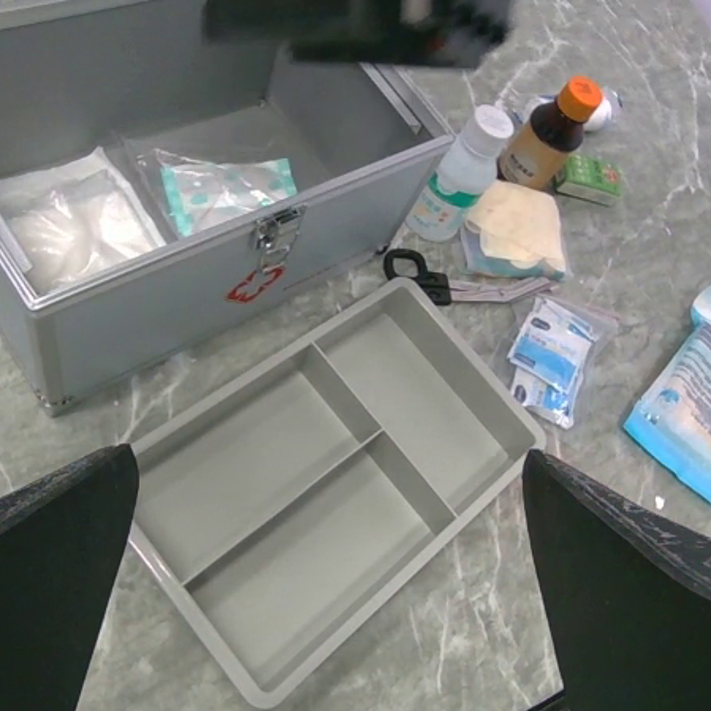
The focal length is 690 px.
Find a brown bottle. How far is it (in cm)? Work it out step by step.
Pixel: (531, 162)
Edge pixels: (529, 116), (574, 149)
Size in pixels = √((574 − 529)² + (149 − 116)²) = 56 px
True size ≈ 4.2 cm
Distance = focal length × true size / size in pixels = 690 × 4.2 / 56 = 51.8 cm
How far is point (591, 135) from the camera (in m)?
0.633
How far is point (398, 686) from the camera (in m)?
0.373
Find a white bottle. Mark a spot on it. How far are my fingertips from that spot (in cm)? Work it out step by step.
Where the fingertips would meet: at (326, 464), depth ≈ 14.9 cm
White bottle: at (466, 173), depth ≈ 45.7 cm
Ahead = object depth − fingertip depth = 45.7 − 14.9 = 30.8 cm
Right of the fingertips ≈ 8.1 cm
Down from the fingertips ≈ -15.9 cm
Total distance = √(ahead² + right² + down²) = √(30.8² + 8.1² + (-15.9)²) = 35.6 cm
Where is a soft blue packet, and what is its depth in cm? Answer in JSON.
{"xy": [689, 420], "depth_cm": 50.8}
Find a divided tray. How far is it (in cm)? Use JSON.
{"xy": [320, 474], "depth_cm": 40.8}
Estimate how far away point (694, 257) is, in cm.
60.6
